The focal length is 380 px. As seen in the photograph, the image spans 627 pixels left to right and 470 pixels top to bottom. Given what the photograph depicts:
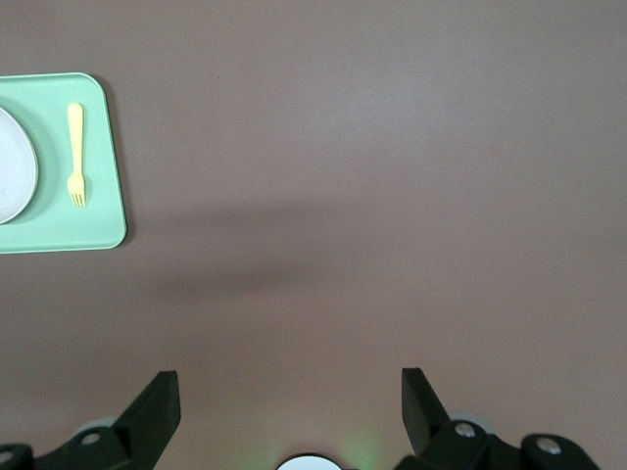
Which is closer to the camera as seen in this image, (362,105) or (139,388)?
(362,105)

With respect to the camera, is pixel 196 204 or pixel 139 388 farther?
pixel 139 388

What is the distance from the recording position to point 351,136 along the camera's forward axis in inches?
22.10

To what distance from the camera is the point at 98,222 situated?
603 mm

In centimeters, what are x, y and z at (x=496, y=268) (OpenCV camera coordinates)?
(28.7, 5.1, 60.2)

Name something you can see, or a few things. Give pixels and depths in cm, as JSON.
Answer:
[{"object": "plate", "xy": [12, 166], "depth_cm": 58.5}, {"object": "tray", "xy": [59, 211], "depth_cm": 60.1}, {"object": "fork", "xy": [75, 155], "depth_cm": 57.5}]

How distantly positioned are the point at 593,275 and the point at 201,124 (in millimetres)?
656

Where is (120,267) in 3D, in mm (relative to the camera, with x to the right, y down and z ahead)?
(-324, 52, 623)

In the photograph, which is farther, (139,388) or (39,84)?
(139,388)

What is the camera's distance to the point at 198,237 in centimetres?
60.6

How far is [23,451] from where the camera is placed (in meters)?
0.097

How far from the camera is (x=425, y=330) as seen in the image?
0.631 m

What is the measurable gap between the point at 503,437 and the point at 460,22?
27.17 inches

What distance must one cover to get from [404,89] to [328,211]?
0.208 metres

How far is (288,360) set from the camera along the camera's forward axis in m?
0.654

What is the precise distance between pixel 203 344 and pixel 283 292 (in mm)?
172

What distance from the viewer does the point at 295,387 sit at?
665 millimetres

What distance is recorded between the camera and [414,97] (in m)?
0.545
